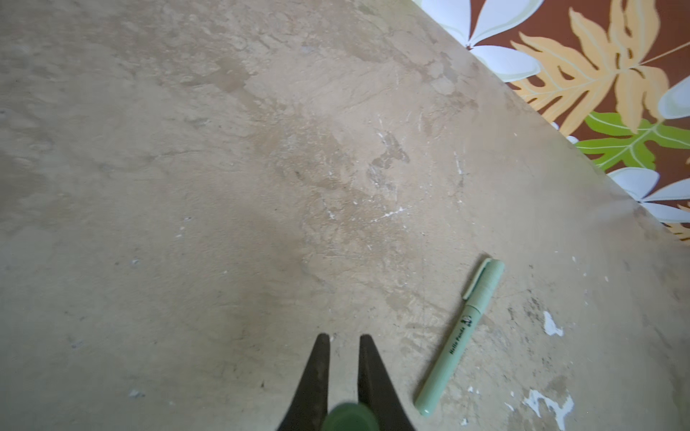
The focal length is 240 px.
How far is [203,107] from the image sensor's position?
6.15 inches

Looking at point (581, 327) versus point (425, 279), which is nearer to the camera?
point (425, 279)

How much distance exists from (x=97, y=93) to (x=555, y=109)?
59.5cm

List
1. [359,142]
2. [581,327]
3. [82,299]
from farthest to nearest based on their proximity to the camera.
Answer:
1. [581,327]
2. [359,142]
3. [82,299]

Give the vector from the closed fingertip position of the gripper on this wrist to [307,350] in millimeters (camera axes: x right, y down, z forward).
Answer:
(-20, 21, 42)

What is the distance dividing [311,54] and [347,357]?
0.739ft

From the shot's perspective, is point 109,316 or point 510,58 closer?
point 109,316

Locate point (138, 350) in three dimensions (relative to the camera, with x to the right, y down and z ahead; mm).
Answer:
(-92, 57, 108)

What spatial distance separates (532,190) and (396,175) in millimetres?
217

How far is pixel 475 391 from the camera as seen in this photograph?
0.18 meters

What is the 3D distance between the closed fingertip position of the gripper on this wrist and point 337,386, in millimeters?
60

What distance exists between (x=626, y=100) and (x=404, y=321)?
516 millimetres

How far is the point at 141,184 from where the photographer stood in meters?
0.13

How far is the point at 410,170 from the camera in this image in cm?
22.1

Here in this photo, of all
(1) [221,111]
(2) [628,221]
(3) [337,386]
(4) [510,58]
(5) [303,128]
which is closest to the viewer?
(3) [337,386]

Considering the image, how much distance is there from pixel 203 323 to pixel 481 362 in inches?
7.72

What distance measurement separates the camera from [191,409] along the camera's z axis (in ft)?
0.36

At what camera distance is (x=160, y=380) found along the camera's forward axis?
0.11m

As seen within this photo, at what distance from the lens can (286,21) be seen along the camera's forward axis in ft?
0.70

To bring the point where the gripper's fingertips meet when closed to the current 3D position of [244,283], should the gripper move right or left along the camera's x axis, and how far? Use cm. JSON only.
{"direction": "left", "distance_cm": 5.4}

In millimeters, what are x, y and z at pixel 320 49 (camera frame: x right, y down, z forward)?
(-21, -140, 221)

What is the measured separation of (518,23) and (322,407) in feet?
1.61

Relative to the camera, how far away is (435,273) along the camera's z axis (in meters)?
0.20

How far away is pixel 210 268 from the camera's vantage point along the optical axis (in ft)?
0.42

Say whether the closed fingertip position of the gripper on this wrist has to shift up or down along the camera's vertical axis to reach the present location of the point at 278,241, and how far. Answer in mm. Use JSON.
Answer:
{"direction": "up", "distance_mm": 34}

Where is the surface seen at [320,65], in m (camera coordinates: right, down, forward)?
(-0.020, -0.122, 0.214)
